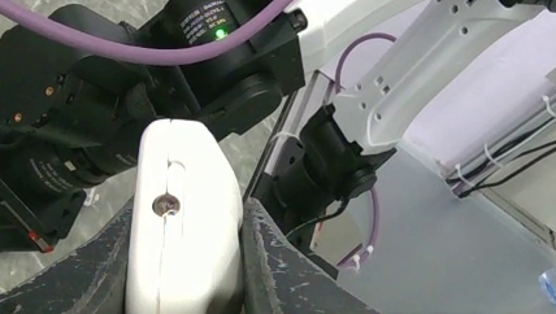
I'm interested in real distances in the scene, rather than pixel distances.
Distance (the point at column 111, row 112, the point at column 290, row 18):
10.8 centimeters
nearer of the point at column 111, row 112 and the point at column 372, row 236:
The point at column 111, row 112
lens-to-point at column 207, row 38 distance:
30.3 centimeters
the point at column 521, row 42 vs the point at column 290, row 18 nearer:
The point at column 290, row 18
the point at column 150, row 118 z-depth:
30.5 centimeters
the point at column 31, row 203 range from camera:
34.8 centimeters
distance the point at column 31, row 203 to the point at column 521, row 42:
68.1 centimeters
